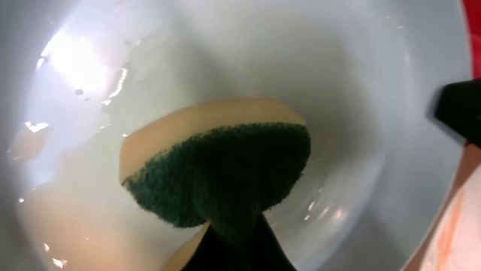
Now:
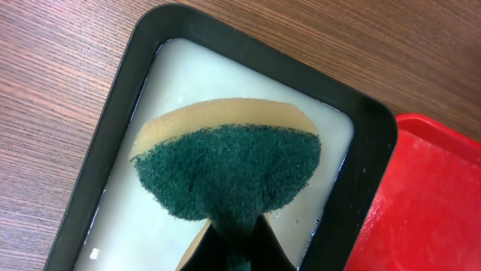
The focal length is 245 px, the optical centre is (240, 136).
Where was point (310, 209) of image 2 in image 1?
out of view
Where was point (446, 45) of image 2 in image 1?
out of view
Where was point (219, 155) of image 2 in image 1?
moved
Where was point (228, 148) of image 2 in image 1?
moved
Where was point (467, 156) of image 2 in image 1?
out of view
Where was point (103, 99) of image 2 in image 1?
out of view
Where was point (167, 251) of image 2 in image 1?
out of view
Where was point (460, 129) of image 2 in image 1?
out of view
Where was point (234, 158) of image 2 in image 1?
moved
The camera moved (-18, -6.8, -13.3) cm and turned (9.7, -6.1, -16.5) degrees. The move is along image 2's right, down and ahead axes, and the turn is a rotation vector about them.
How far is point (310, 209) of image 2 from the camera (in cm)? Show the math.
Match in image 1: out of view, so can't triangulate
Estimated depth: about 20.7 cm
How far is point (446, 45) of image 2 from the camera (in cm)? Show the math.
Match in image 1: out of view, so can't triangulate
Estimated depth: about 22.3 cm
